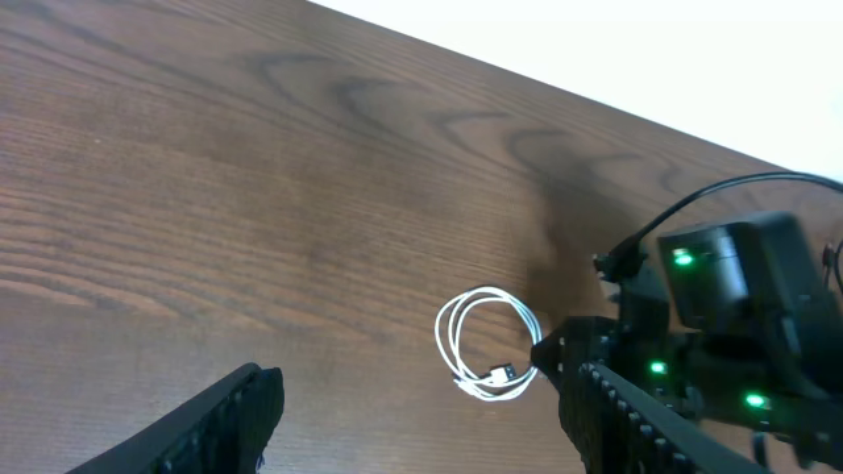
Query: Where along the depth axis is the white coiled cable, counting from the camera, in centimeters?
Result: 42.1
